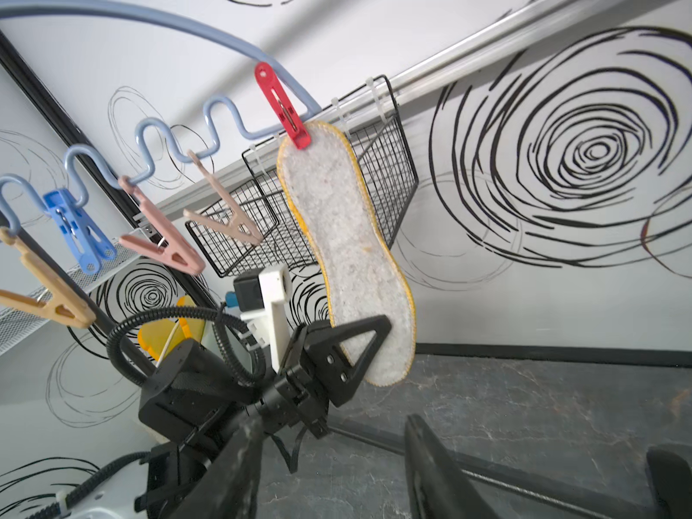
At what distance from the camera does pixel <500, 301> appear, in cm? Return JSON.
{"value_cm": 47}
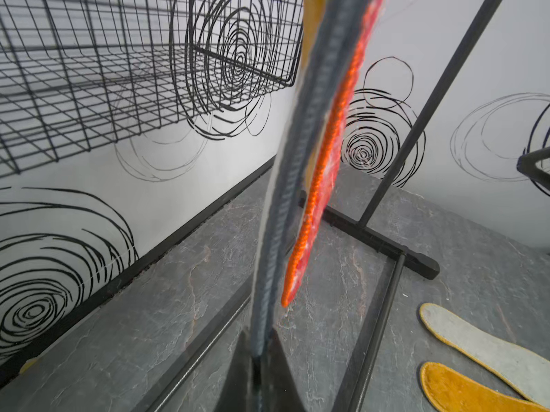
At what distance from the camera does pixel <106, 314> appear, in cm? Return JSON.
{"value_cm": 31}
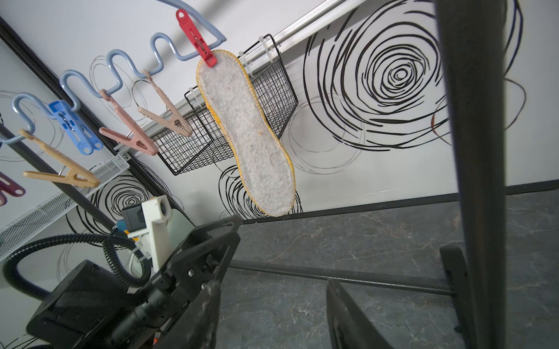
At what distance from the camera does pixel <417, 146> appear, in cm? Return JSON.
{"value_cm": 41}
